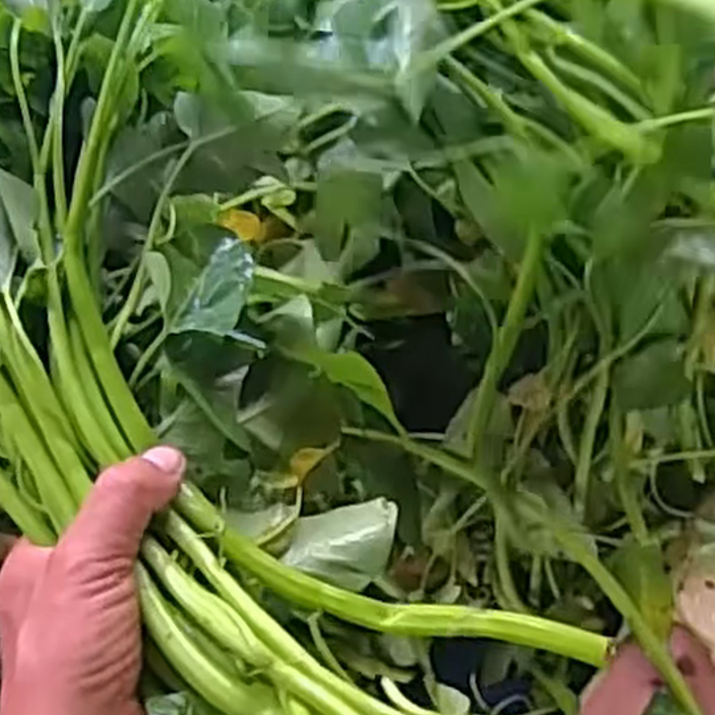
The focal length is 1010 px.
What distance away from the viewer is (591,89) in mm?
661

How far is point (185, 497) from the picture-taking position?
1.461 ft

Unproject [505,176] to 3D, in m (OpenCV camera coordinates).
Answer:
(0.095, -0.118, 0.659)

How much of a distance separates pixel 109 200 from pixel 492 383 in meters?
0.306

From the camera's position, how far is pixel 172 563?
0.424 metres

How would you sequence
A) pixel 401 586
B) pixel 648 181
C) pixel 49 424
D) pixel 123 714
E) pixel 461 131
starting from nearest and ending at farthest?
pixel 123 714 → pixel 49 424 → pixel 648 181 → pixel 461 131 → pixel 401 586

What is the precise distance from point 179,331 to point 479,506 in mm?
355

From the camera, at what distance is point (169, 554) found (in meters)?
0.427

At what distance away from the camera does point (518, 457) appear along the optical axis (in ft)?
2.421

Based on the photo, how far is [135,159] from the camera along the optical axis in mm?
517

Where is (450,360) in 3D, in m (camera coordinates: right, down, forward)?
(0.067, 0.001, 0.759)

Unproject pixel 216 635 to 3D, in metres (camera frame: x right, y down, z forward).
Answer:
(-0.056, 0.108, 0.398)

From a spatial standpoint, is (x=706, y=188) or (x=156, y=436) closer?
(x=156, y=436)

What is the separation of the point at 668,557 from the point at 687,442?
0.277ft

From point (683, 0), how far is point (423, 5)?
172mm

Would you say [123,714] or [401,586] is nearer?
[123,714]

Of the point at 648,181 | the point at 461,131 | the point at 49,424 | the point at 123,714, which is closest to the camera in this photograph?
the point at 123,714

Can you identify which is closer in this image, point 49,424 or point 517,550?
point 49,424

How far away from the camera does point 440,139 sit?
2.211ft

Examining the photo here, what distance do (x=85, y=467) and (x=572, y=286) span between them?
1.215ft

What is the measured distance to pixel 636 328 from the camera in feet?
2.175

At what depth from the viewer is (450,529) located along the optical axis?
2.438 ft

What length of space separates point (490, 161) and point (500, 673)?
0.372 metres
